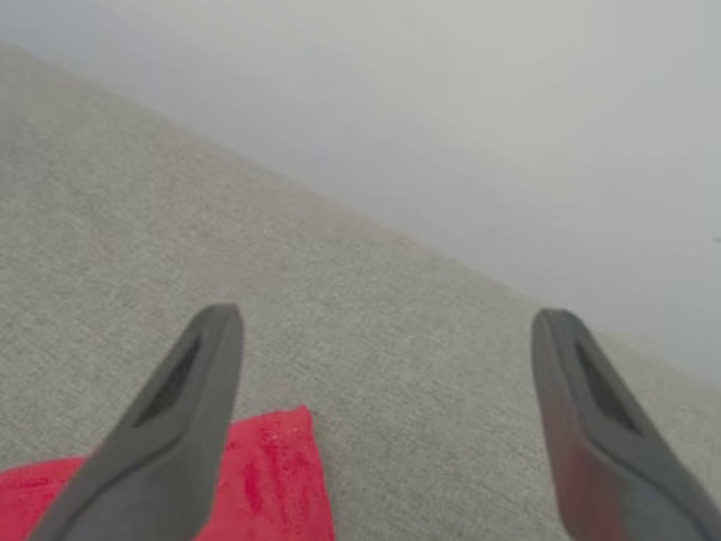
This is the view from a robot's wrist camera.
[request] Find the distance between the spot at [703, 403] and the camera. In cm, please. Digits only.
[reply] 33.7
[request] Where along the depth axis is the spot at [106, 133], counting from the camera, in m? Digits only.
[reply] 0.370
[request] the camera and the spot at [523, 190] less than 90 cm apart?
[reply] Yes.
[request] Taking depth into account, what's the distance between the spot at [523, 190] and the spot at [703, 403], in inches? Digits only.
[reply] 9.0
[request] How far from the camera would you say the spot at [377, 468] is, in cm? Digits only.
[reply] 27.8
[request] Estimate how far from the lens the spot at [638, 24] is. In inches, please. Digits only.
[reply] 16.2
